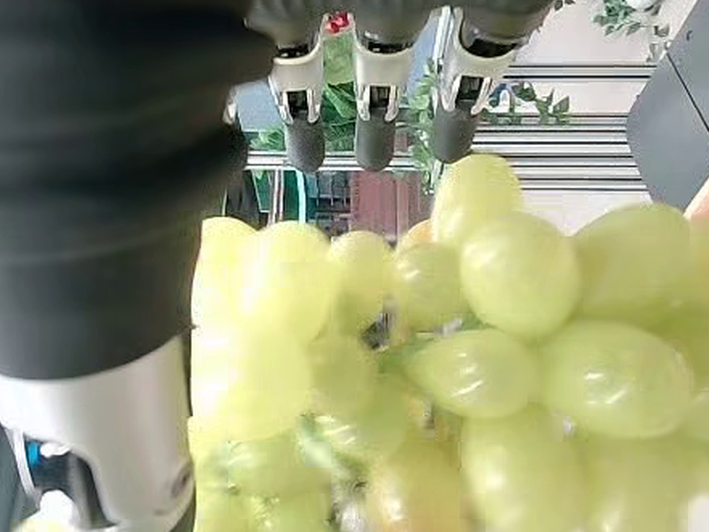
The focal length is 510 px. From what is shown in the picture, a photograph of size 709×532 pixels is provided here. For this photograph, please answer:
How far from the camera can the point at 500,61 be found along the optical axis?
142 mm

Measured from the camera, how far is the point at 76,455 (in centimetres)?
6.6

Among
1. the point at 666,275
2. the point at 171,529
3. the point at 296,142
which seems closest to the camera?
the point at 171,529

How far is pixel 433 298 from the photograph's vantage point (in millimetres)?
111

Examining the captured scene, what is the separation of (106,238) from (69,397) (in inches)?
0.94

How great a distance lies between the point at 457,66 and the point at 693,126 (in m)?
0.754

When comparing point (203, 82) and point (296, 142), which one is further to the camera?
point (296, 142)

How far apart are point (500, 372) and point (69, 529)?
0.262 feet

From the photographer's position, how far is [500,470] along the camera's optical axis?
10.1cm

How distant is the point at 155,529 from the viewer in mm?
78

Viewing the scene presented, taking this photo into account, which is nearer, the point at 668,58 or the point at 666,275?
the point at 666,275

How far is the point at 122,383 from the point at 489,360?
69 mm

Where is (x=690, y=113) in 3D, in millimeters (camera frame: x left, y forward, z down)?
(-461, 759, -210)

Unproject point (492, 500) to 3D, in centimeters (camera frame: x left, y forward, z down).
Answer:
(-2.7, 10.2, 4.7)

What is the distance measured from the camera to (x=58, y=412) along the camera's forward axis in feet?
0.205

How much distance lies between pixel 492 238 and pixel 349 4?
0.169 ft

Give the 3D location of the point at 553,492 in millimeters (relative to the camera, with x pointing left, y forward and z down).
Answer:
(-38, 101, 44)

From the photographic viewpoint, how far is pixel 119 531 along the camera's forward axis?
0.075m

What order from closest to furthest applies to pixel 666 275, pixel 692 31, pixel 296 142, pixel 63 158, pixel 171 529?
pixel 63 158, pixel 171 529, pixel 666 275, pixel 296 142, pixel 692 31

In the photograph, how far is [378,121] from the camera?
0.187 meters

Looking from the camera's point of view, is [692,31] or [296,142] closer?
[296,142]

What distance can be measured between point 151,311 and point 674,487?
105mm

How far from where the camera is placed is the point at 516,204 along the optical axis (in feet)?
0.424
